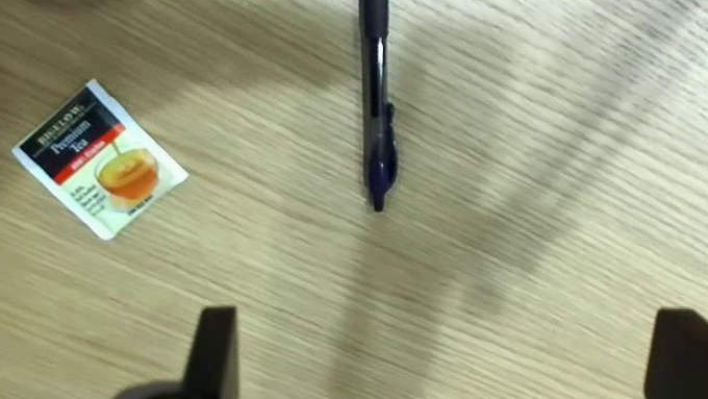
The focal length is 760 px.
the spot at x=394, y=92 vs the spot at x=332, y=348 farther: The spot at x=332, y=348
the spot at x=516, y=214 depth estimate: 41 cm
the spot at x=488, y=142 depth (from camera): 39 cm
